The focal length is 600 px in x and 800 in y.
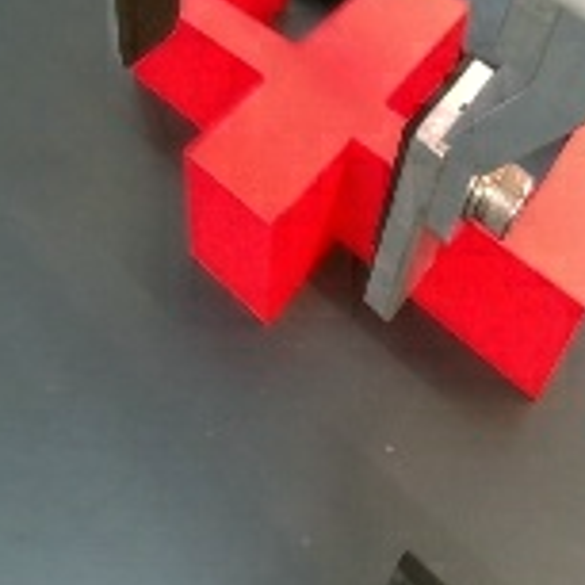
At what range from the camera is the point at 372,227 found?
0.563 feet

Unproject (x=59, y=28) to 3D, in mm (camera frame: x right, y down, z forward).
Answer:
(-93, -79, 226)

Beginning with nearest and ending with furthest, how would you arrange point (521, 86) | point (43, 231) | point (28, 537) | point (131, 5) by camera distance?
point (521, 86)
point (28, 537)
point (131, 5)
point (43, 231)

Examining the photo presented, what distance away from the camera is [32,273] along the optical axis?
168 millimetres

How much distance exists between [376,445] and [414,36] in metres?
0.094

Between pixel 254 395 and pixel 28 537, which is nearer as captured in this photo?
pixel 28 537

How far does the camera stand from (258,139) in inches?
6.23

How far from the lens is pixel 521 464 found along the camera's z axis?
15.5cm

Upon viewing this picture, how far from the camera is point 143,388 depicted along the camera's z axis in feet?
0.504

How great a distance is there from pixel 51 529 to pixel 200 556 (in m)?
0.035

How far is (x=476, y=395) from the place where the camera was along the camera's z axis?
0.163 metres

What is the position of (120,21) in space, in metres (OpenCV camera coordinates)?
(-0.046, -0.054, 0.153)

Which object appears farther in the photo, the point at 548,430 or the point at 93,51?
the point at 93,51

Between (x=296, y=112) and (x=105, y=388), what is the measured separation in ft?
0.248

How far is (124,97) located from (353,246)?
0.306 ft

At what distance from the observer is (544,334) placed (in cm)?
15.2

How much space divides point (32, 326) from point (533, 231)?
131 millimetres

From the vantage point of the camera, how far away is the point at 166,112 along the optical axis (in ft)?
0.677

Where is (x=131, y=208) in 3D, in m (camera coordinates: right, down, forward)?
(-0.050, -0.020, 0.183)

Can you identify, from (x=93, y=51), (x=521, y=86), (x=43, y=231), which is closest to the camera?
(x=521, y=86)

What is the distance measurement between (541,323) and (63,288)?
126mm

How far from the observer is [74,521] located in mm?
135

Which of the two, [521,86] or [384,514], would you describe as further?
[384,514]
